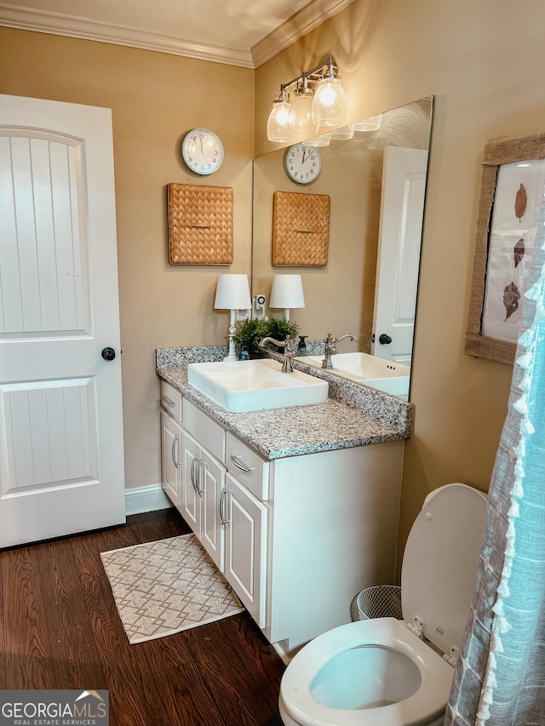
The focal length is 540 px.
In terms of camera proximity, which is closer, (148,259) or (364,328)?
(364,328)

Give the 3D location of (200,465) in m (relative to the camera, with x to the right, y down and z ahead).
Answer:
(-0.32, 0.45, 2.40)

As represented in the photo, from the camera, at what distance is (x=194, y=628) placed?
6.95ft

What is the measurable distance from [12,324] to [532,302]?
7.52 feet

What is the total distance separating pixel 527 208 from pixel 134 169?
197cm

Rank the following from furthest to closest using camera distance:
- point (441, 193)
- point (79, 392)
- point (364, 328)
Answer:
1. point (79, 392)
2. point (364, 328)
3. point (441, 193)

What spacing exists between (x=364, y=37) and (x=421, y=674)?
7.00 feet

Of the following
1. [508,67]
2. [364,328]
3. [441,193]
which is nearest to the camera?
[508,67]

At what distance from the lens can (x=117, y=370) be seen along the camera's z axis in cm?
274

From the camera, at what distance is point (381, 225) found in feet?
6.61

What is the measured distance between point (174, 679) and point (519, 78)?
2140mm

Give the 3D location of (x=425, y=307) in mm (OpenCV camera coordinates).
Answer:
(517, -187, 1823)

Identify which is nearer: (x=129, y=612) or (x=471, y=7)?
(x=471, y=7)

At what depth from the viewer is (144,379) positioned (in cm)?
293

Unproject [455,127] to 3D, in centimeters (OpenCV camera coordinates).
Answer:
(56, -72, 165)

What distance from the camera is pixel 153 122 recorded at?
8.95ft

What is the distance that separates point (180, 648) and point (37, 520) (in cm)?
111

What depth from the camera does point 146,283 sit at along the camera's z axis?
2.84 meters

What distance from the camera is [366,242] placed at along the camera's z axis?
211 centimetres

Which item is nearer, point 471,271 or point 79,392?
point 471,271

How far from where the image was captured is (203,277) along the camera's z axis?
117 inches

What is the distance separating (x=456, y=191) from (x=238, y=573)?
1569 millimetres

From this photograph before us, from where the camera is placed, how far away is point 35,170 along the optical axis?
243cm
